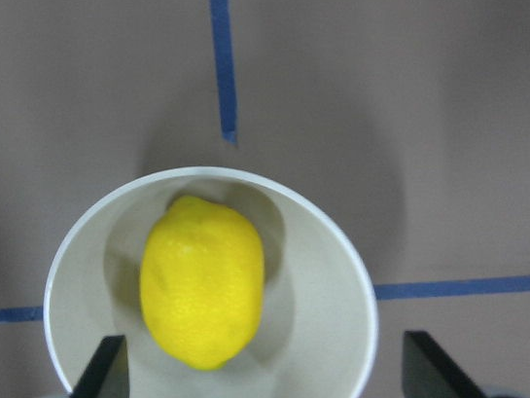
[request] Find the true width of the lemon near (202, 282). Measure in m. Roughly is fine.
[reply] 0.06
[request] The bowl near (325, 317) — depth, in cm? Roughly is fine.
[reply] 24
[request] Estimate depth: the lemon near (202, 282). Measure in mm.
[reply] 208
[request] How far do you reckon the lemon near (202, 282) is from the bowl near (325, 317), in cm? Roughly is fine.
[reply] 7
